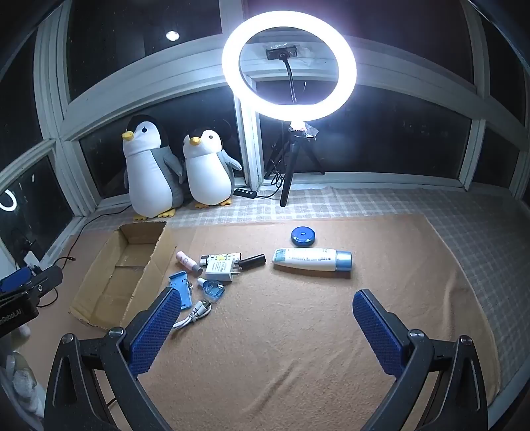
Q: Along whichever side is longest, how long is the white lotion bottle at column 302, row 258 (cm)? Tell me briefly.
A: around 14.1 centimetres
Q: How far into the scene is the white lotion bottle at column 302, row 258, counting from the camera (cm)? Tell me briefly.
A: I'd estimate 35.3 centimetres.
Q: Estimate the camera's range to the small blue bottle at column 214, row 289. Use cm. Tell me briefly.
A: 33.4 centimetres, roughly.
